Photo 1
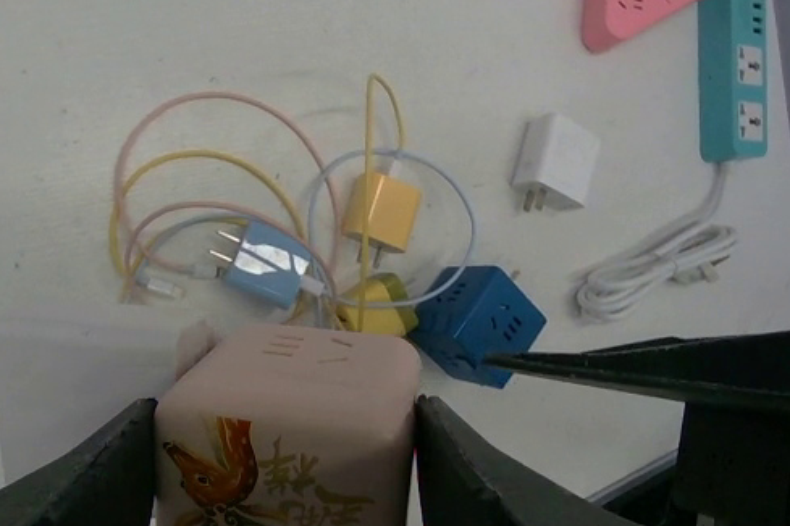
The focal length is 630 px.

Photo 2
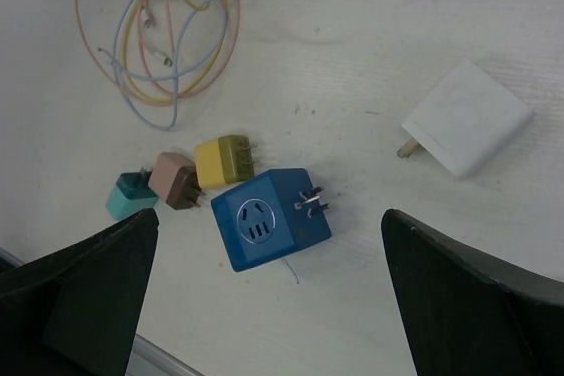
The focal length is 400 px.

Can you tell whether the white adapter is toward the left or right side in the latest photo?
right
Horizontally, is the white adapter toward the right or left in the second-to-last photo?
right
